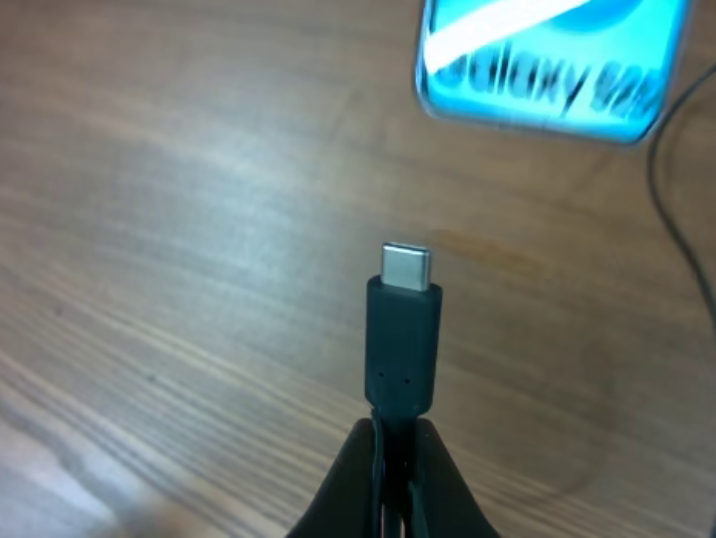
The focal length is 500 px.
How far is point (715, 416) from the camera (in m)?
0.307
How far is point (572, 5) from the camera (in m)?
0.111
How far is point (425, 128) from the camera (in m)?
0.393
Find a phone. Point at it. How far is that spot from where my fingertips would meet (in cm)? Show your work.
Where the fingertips would meet: pixel (394, 442), depth ≈ 9.5 cm
Phone: pixel (548, 54), depth ≈ 11.6 cm
Forward = object depth - fingertip depth = 11.6 - 9.5 = 2.1 cm
Right of the fingertips ≈ 3.6 cm
Down from the fingertips ≈ -8.3 cm
Straight-line distance = √(forward² + right² + down²) = √(2.1² + 3.6² + (-8.3)²) = 9.3 cm
